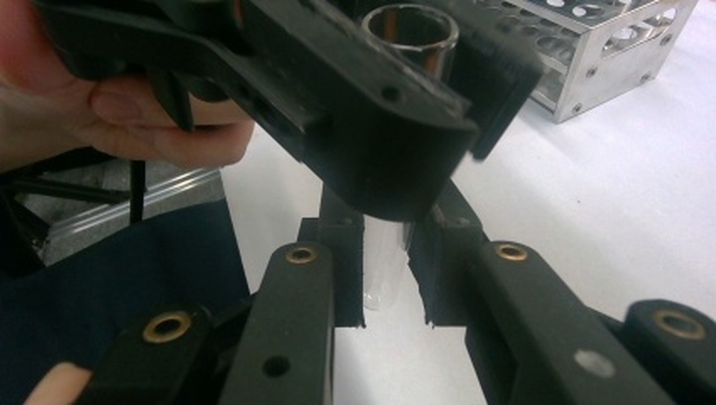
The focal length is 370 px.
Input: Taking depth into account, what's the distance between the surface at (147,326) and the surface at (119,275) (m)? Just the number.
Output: 0.294
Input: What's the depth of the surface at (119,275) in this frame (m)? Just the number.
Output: 0.300
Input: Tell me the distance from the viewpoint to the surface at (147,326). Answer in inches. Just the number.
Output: 2.3
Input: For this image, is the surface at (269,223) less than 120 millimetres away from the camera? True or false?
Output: False.
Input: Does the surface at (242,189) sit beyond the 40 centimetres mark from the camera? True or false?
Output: False.
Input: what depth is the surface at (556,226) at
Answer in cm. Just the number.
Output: 22.3
